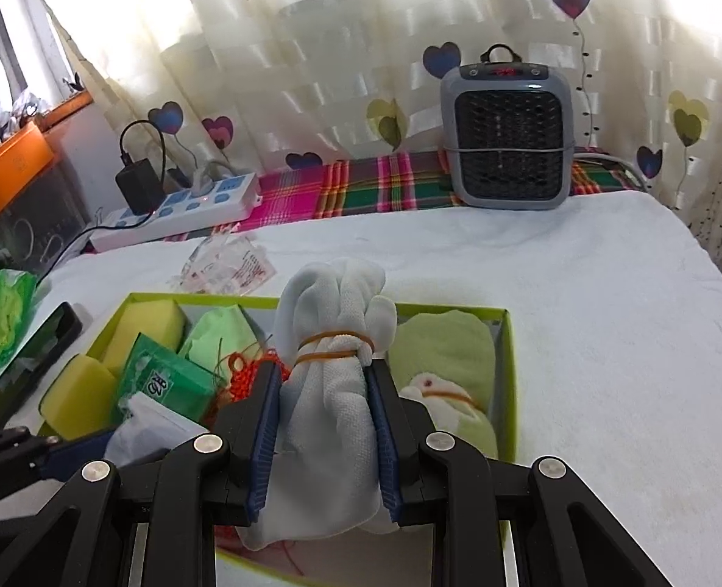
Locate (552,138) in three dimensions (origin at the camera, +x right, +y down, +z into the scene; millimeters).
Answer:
(163, -125, 264)

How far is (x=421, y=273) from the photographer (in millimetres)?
280

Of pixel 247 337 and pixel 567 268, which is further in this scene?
pixel 567 268

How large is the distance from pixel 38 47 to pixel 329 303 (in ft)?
2.540

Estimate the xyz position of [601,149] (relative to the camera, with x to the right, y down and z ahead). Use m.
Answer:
(0.328, -0.185, 0.398)

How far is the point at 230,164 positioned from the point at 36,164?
0.319 metres

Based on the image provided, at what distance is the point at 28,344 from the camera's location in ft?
0.908

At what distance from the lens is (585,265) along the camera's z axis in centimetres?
25.0

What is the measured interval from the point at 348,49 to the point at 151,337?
14.03 inches

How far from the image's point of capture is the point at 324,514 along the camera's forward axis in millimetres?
93

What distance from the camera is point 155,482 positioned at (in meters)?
0.066

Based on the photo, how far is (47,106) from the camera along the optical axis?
42.1 centimetres

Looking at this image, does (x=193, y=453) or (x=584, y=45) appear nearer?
(x=193, y=453)

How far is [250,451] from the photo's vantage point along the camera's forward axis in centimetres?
7.5

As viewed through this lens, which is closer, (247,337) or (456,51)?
(247,337)

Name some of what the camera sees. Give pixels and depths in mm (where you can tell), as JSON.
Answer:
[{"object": "box", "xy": [504, 356], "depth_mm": 182}, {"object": "rubber band", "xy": [334, 356]}, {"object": "grey fan heater", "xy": [507, 136], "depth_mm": 279}, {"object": "power strip", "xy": [181, 209], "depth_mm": 411}, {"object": "plaid cloth", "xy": [370, 185], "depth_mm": 412}]

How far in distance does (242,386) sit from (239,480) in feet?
0.433

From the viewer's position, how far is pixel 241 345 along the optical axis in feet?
0.699
